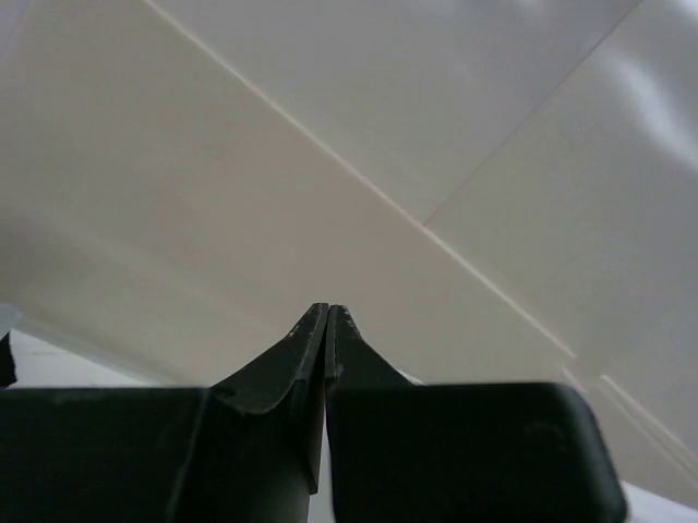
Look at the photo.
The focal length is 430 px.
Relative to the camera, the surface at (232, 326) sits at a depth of 0.796m.
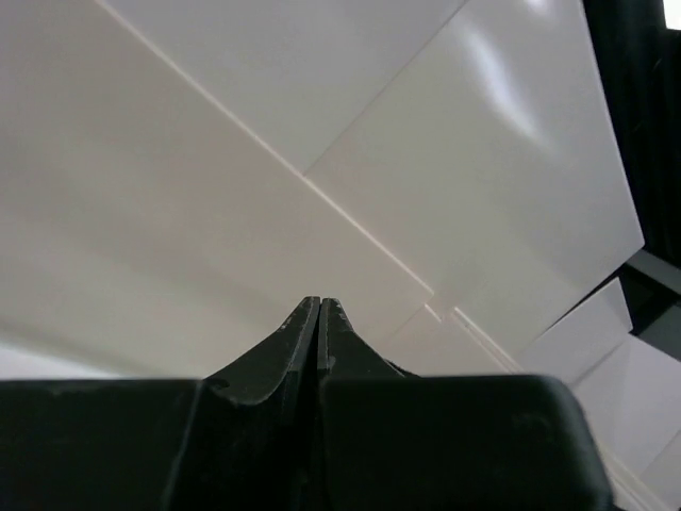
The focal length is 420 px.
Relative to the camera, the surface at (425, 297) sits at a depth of 1.129m.
